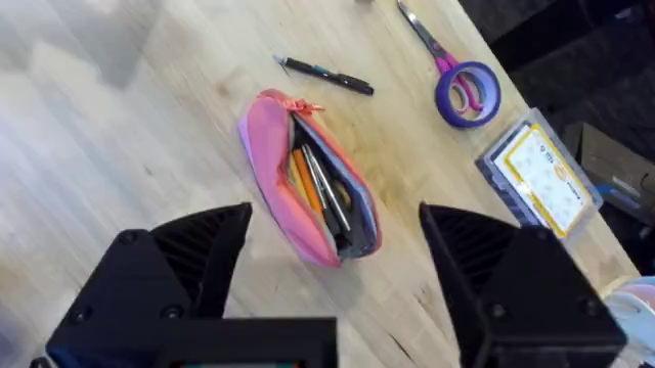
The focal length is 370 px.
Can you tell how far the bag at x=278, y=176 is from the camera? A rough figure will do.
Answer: Estimated at 39 cm.
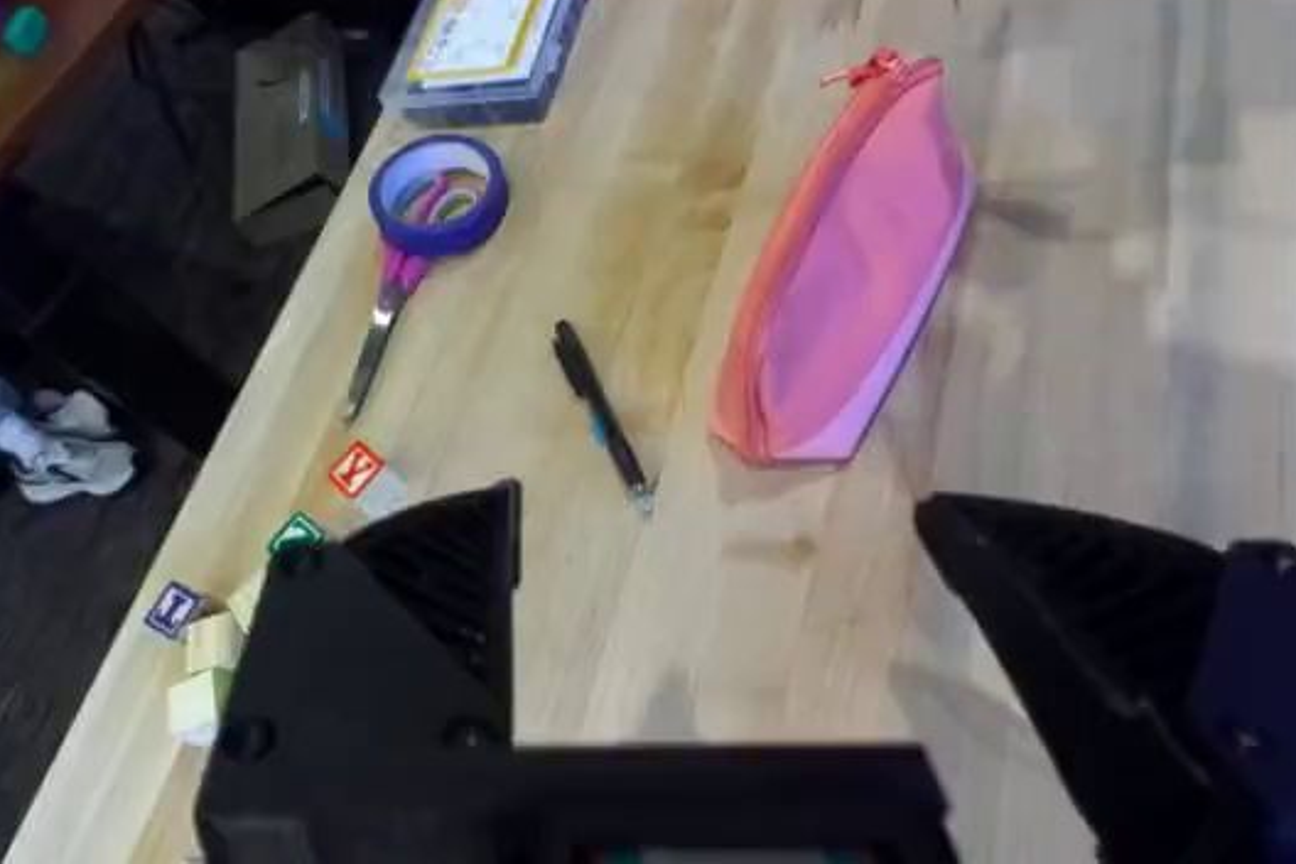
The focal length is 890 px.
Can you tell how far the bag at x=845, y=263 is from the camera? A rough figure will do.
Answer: Estimated at 43 cm.
